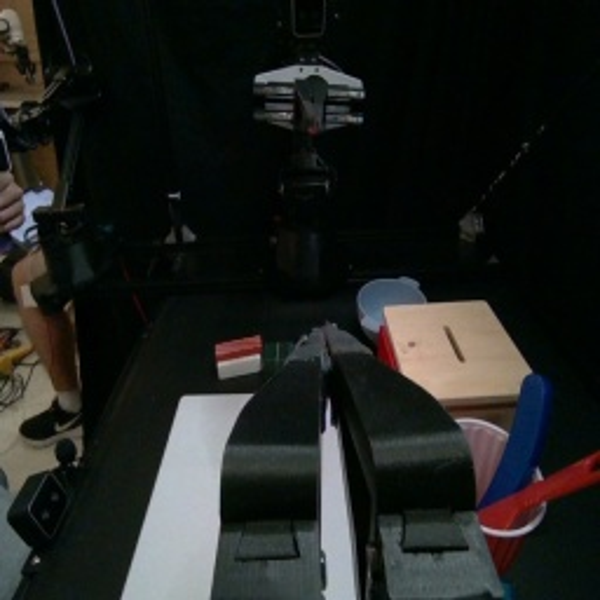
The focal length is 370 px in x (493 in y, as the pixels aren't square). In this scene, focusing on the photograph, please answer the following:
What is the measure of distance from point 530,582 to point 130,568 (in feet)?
1.39

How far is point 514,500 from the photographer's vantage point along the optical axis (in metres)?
0.31

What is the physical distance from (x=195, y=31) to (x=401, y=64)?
454 millimetres

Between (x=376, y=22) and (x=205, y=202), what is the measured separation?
0.50 meters

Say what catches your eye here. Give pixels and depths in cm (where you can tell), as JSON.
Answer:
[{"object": "salmon sushi", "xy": [240, 357], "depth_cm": 60.4}, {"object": "person", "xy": [33, 258]}]

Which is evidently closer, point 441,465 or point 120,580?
point 441,465

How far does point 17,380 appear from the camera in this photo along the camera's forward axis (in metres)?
1.79

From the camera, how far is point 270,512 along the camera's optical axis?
0.234 ft

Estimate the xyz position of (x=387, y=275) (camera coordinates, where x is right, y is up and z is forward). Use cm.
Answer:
(18.8, 3.7, 80.5)

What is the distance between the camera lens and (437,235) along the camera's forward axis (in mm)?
925

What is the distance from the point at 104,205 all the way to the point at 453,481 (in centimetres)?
97.3

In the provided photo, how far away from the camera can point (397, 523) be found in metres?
0.07

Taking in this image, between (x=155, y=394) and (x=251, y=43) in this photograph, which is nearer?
(x=155, y=394)

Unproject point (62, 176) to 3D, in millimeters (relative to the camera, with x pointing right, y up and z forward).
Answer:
(-473, 179, 719)

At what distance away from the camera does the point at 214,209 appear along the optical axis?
0.92 metres

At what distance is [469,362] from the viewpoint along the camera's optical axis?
0.43m

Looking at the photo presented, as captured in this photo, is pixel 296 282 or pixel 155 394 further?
pixel 296 282

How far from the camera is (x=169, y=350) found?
671 millimetres
